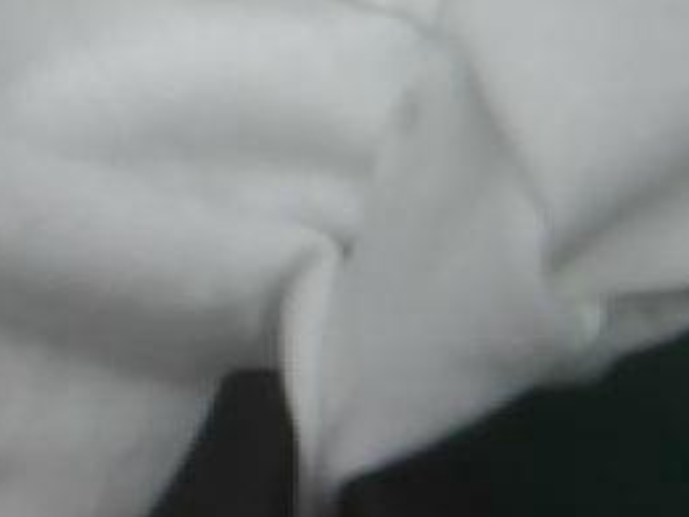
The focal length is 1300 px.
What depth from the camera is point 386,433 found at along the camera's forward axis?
0.104m

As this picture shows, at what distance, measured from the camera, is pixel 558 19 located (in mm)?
113

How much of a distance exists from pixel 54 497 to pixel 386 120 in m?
0.044

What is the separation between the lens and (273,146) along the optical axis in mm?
115

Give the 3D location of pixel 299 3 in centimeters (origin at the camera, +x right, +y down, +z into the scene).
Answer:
(-0.4, -2.3, 11.4)

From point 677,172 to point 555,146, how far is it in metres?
0.011

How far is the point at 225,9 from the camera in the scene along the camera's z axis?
0.114 metres

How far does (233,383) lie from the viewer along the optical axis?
11.4cm

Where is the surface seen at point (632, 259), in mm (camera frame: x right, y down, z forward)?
(25, 0, 116)

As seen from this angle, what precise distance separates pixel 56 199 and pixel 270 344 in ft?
0.074

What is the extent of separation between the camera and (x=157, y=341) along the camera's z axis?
0.115 meters

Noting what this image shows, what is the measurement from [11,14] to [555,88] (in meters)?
0.049

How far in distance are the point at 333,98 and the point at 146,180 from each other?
0.018m

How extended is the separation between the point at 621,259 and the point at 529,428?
18 mm

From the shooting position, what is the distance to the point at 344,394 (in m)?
0.110

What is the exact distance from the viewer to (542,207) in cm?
11.3

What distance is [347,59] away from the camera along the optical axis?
0.374ft

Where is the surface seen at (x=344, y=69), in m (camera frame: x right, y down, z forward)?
(0.000, -0.017, 0.114)
